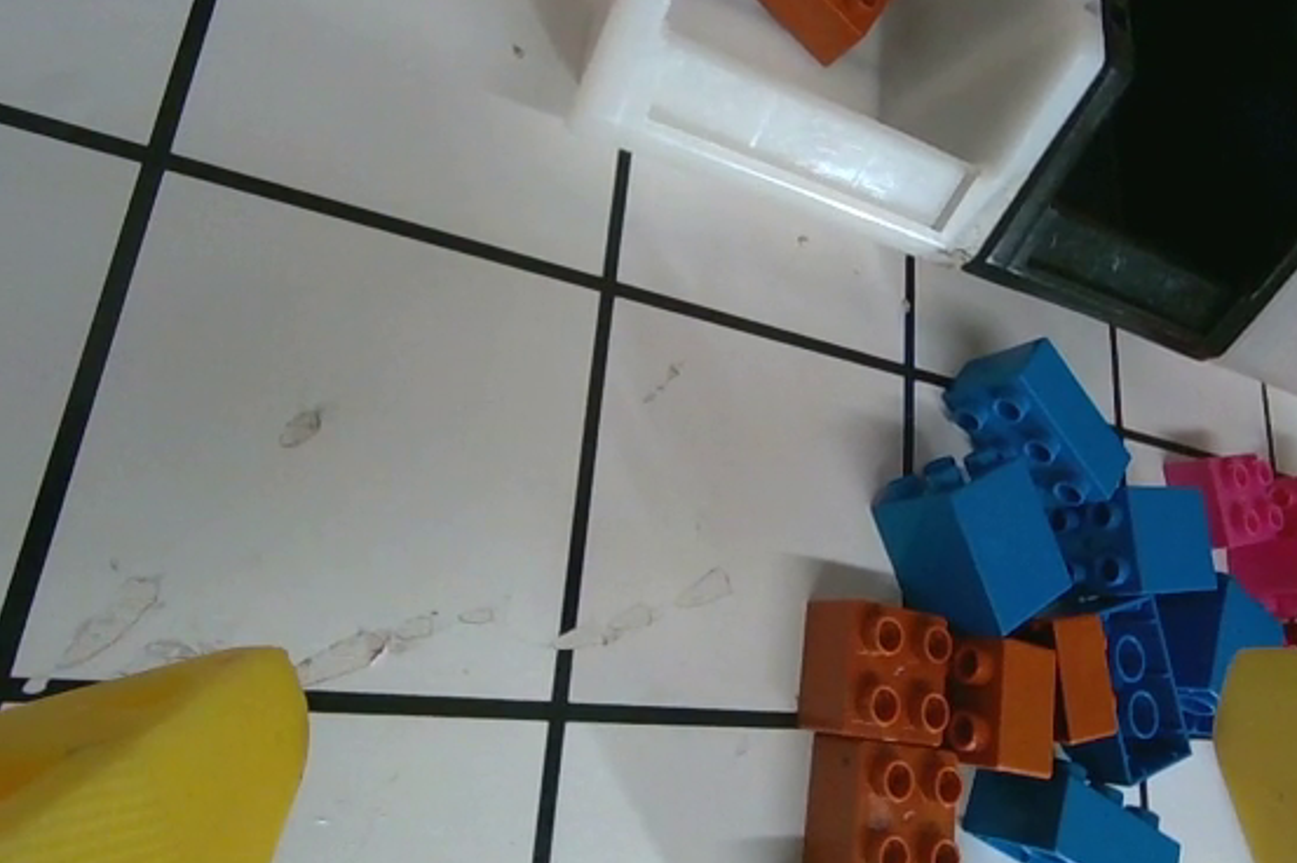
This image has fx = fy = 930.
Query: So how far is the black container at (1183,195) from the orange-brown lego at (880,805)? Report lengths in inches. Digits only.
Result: 9
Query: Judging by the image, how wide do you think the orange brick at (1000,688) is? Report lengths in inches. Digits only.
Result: 1
